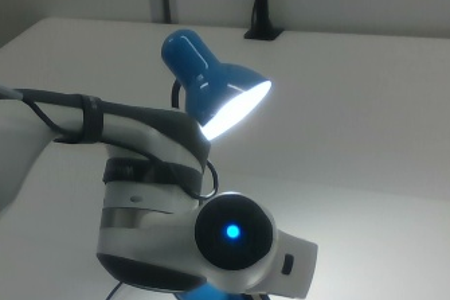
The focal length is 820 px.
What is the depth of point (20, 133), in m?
0.67
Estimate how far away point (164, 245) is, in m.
0.75
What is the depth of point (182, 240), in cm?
74.0
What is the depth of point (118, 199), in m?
0.78
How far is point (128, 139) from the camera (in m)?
0.77
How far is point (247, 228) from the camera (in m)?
0.73
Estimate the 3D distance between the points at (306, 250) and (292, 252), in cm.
1.7
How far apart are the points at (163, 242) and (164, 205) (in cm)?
4.1
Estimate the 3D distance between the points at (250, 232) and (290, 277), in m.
0.15
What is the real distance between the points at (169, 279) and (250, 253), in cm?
8.9
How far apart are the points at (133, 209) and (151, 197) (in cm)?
2.0
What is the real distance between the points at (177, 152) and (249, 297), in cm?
27.6
